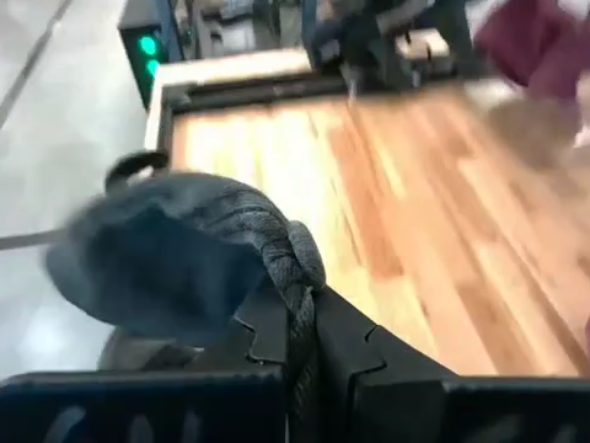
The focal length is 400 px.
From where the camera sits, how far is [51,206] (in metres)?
1.815

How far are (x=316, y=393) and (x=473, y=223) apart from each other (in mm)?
481

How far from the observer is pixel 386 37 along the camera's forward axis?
38.4cm

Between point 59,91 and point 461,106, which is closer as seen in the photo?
point 461,106

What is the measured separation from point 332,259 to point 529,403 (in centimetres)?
44.4

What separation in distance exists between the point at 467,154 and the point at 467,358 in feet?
1.031

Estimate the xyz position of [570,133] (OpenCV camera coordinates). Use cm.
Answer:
(40.5, -12.9, 61.3)

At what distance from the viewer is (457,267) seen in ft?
1.524

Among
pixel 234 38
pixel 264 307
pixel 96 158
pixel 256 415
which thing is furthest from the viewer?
pixel 234 38

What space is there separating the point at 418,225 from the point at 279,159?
22.6 cm

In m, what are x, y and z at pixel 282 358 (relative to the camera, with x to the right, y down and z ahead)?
(-0.002, 0.022, 0.062)

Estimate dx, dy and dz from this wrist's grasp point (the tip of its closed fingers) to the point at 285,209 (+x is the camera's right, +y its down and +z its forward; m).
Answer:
(-0.016, -0.036, 0.426)

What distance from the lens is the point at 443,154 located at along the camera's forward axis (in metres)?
0.596

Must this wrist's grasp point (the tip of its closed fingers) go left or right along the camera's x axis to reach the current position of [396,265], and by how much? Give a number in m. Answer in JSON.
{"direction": "right", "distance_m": 0.114}

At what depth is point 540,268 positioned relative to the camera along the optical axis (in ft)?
1.508

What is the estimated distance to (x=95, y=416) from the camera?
3.3 cm

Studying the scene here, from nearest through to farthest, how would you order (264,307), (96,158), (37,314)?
(264,307)
(37,314)
(96,158)

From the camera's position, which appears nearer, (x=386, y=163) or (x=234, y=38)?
(x=386, y=163)

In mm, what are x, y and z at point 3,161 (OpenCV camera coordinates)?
(-1612, -330, 2067)

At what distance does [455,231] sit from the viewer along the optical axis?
0.500 m

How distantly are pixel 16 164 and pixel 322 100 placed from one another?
6.751ft

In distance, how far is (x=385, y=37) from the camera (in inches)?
15.12

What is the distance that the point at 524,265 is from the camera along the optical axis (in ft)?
1.522

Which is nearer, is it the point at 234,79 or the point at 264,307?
the point at 264,307

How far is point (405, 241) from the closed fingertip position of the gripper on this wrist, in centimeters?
40.4

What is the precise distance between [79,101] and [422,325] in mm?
2662

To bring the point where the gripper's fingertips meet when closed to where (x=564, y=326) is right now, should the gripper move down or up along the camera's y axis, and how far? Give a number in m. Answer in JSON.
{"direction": "down", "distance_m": 0.085}
